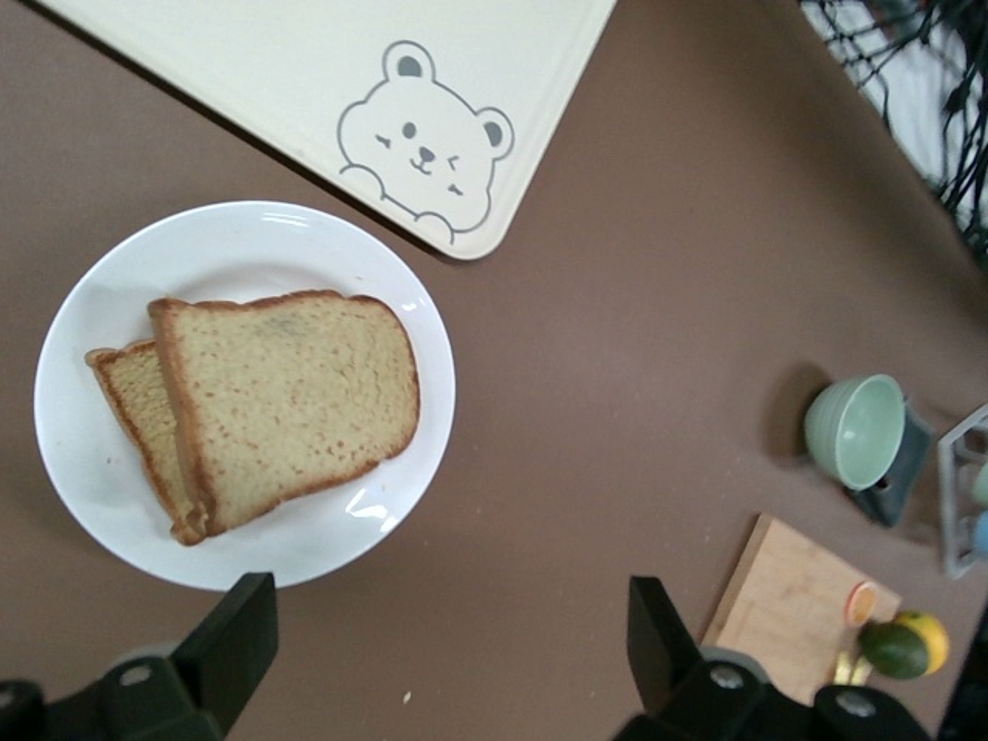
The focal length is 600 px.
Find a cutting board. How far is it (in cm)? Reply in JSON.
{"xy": [780, 610], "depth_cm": 64.9}
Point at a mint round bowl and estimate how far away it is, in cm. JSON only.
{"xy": [869, 416], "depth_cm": 64.9}
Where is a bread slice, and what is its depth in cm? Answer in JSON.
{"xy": [294, 389], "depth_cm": 32.4}
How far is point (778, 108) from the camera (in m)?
0.561
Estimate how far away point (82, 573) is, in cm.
33.8
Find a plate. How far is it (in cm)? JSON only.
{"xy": [244, 250], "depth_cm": 33.6}
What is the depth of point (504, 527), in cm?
47.5
